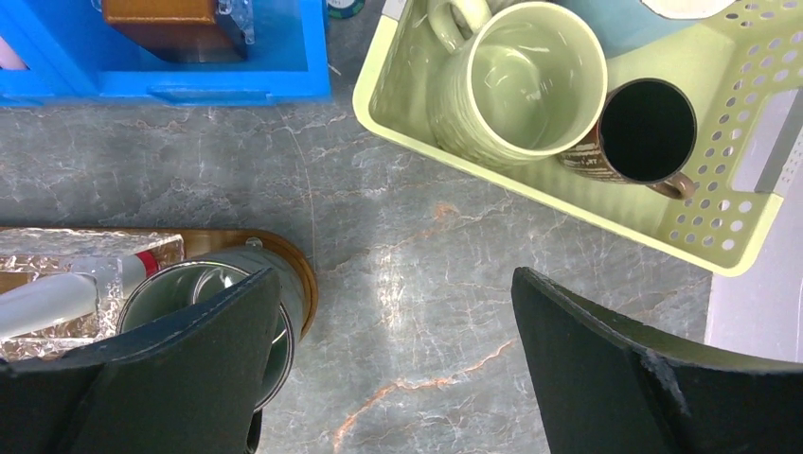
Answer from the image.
1. Would the gripper still be short of the blue bin at (90, 66) after advancing 60 mm in the direction it points? True or false?
true
2. how far from the tray at (731, 59) are the gripper tips right now
Measure in mm. Digits only.
380
3. If I wanted my jaws lined up with the blue bin at (90, 66), how far would I slide sideways, in mm? Digits only. Positive means left.
179
